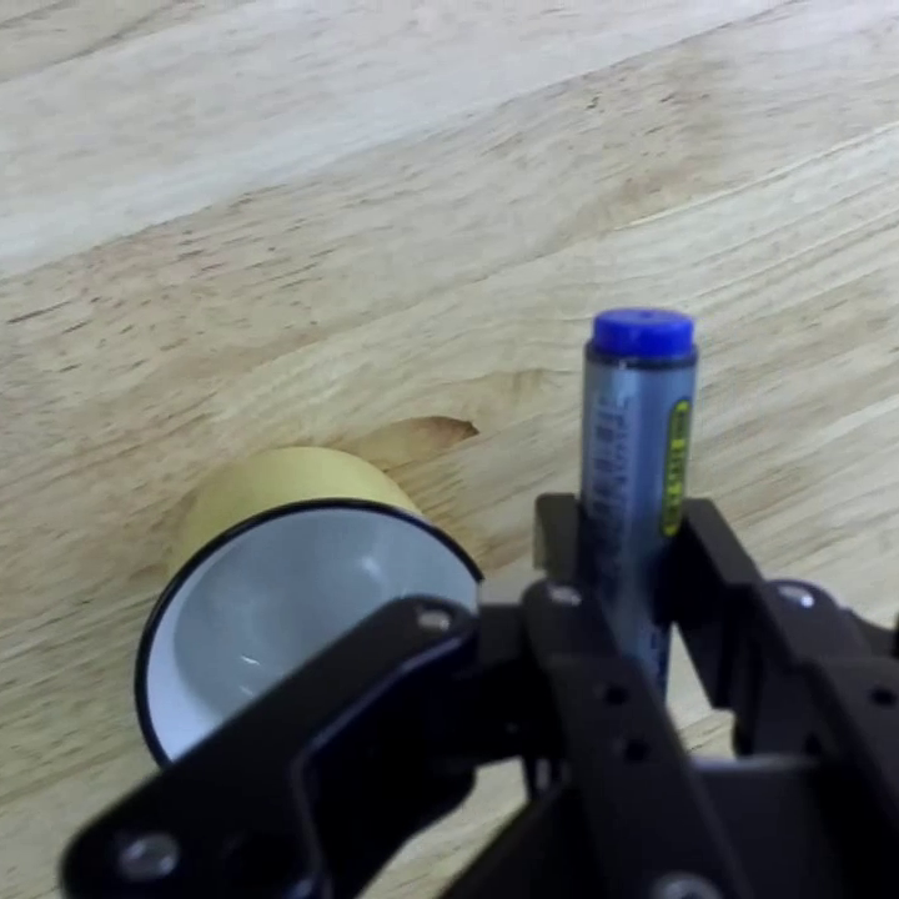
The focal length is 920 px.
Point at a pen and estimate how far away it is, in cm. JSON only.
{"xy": [633, 423], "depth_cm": 15.0}
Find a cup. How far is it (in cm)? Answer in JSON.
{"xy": [311, 562], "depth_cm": 31.4}
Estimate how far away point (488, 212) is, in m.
0.309
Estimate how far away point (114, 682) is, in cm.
31.6
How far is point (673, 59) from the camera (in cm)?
31.3
